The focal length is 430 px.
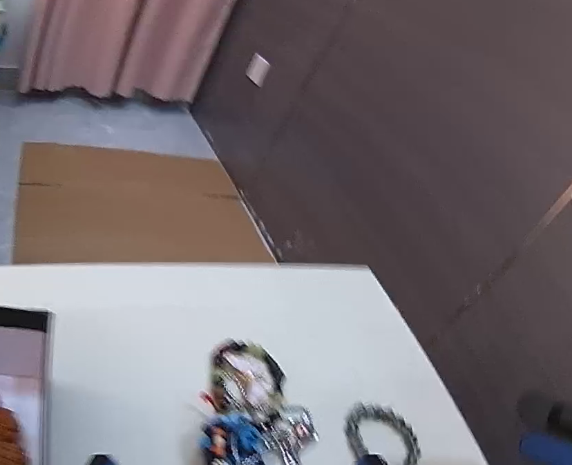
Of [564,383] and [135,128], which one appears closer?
[564,383]

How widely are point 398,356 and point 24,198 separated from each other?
99.2cm

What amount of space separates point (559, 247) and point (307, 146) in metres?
0.712

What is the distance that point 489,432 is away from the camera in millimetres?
632

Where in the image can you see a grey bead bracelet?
[376,410]

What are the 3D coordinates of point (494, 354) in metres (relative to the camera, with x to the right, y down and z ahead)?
(0.371, 0.187, 0.659)

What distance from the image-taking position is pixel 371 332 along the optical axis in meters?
0.380

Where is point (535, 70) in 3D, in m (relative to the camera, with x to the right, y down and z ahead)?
(0.453, -0.329, 0.647)

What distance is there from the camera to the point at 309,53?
116.5 cm

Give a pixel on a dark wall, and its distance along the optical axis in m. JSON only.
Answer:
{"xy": [437, 111], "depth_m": 0.823}

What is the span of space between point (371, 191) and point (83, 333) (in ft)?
2.599

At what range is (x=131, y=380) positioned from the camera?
23.3 cm

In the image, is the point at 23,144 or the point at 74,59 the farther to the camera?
the point at 74,59

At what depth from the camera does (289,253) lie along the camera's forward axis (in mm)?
1164

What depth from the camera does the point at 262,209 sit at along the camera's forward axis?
4.205 feet

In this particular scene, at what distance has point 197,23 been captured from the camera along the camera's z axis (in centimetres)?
147.4

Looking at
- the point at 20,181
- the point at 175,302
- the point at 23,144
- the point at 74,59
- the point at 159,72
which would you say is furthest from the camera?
the point at 159,72

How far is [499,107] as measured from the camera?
70.8cm

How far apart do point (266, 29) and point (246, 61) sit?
0.484ft
